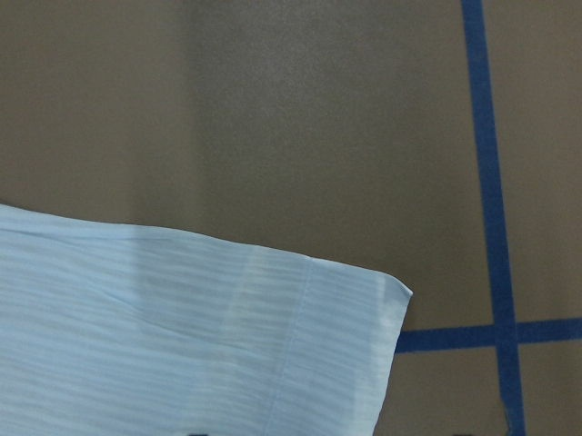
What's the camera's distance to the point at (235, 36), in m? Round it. ~0.21 metres
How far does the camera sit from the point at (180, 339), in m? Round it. ~0.20 metres
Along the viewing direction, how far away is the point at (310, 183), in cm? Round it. ~20 centimetres
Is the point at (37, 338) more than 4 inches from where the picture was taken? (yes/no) yes
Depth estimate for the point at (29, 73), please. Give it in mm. ~207 millimetres
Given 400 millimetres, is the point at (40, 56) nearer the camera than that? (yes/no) yes
